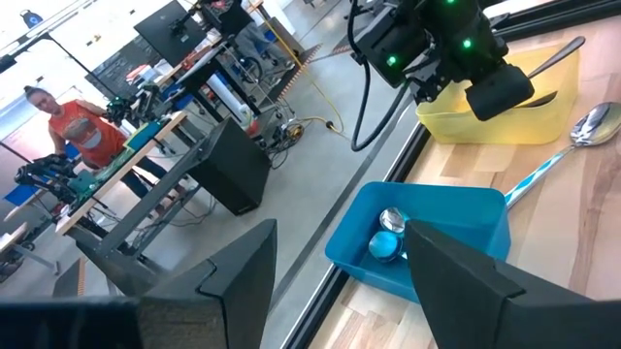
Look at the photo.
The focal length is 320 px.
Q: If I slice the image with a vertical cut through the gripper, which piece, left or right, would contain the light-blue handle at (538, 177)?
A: Right.
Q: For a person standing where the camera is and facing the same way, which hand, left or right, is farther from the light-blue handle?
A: Left.
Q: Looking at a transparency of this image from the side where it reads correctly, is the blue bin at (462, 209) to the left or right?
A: Right.
